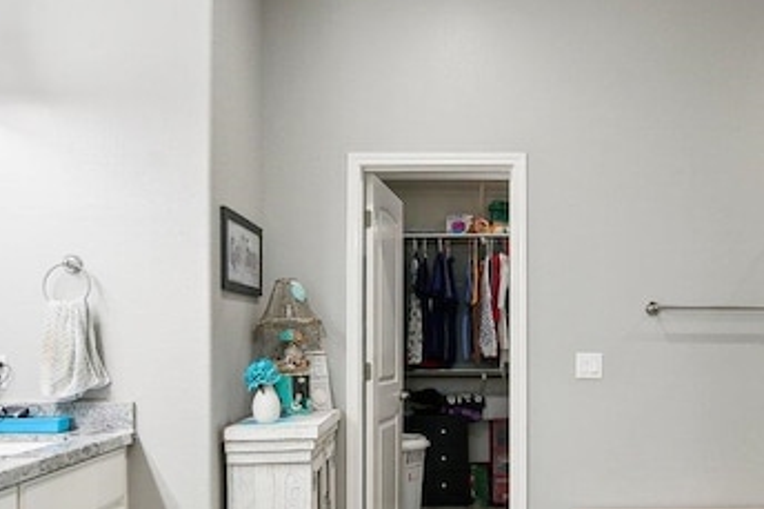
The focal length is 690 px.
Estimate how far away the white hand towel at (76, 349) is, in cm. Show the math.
Endpoints: (62, 300), (76, 401)
Actual span ~ 34.4 cm
Apparent span = sqrt((76 - 62)**2 + (401 - 300)**2) = 102 px
Distance = focal length * actual span / apparent span = 690 * 34.4 / 102 = 232.7 cm
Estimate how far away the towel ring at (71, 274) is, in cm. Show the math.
Endpoints: (41, 282), (92, 282)
Actual span ~ 18.0 cm
Apparent span = 92 - 41 = 51 px
Distance = focal length * actual span / apparent span = 690 * 18.0 / 51 = 243.5 cm
